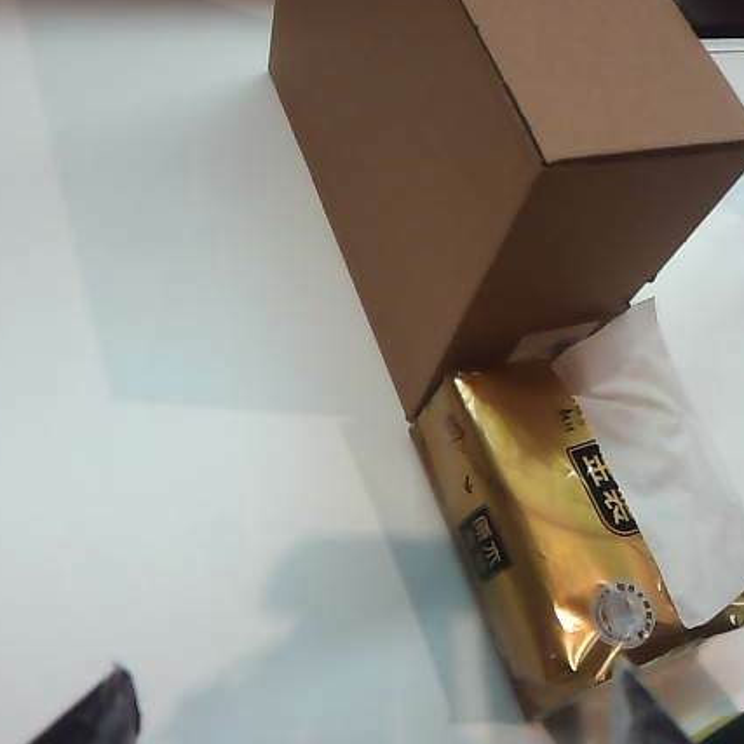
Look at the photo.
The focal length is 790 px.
lateral move to align with the tissue pack at (570, 589) (cm): right: 5
axial distance tip to the cardboard box at (521, 129) (cm): 18
the cardboard box at (521, 129) in-plane gripper correction (cm): right: 3, then up: 3
fingers to the tissue pack at (570, 589) forward along the gripper's pointing direction (cm): 16
